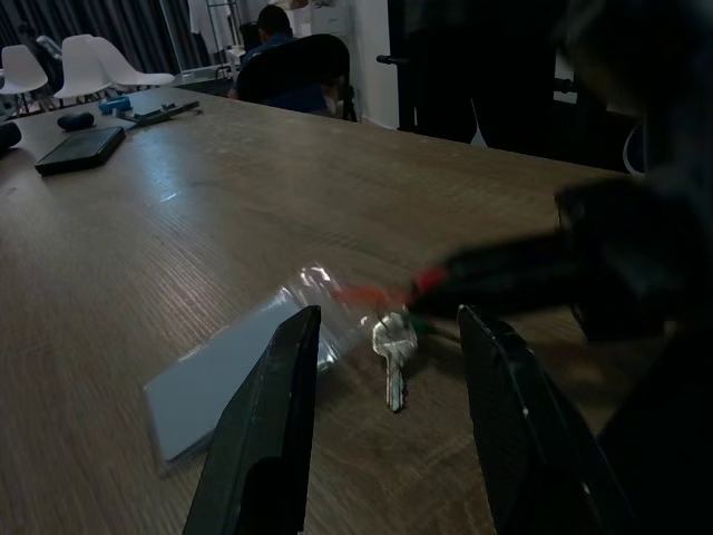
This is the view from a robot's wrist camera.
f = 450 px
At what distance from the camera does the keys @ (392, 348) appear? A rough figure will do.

The z-distance from the camera to the keys @ (392, 348) is 224 millimeters.

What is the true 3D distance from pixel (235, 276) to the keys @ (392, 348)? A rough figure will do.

The direct distance between pixel (235, 276) and the keys @ (392, 348) works out to 134 millimeters.

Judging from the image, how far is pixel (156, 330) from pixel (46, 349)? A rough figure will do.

The distance from pixel (156, 330) to pixel (46, 349) is 64 millimeters.

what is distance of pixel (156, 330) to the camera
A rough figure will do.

The distance from the camera to pixel (156, 330) is 265 millimeters.

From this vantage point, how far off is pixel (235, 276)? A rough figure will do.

Pixel (235, 276) has a depth from the camera of 307 millimeters.

